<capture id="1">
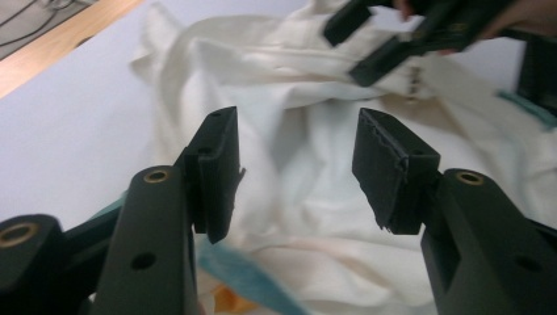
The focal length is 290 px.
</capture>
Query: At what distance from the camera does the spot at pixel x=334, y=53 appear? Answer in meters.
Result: 0.259
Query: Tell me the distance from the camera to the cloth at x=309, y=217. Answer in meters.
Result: 0.231
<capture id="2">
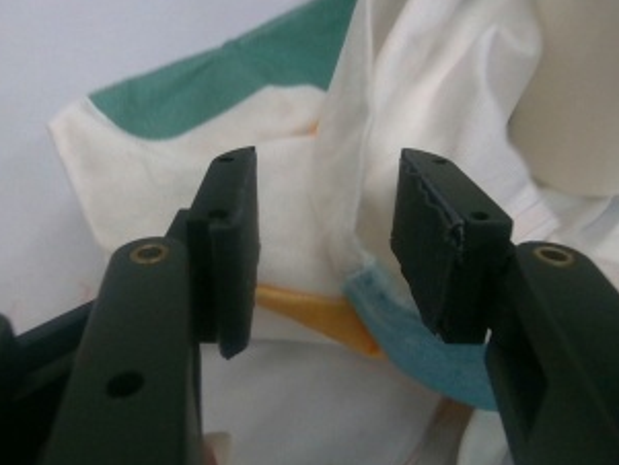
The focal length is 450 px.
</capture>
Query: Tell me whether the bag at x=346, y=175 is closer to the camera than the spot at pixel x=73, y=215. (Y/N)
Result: Y
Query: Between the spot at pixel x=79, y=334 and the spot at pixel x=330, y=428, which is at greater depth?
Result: spot at pixel x=330, y=428
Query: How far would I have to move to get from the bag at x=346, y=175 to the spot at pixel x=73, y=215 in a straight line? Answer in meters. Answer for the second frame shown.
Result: 0.118
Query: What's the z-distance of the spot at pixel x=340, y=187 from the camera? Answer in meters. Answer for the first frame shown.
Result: 0.253
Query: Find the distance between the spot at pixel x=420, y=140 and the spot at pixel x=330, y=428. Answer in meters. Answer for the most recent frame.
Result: 0.102
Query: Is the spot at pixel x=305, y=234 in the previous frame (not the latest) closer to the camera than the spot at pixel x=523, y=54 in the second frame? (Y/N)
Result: N
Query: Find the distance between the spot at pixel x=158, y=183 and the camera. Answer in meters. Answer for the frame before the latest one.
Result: 0.075
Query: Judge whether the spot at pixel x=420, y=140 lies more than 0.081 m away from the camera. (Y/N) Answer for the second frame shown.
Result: Y
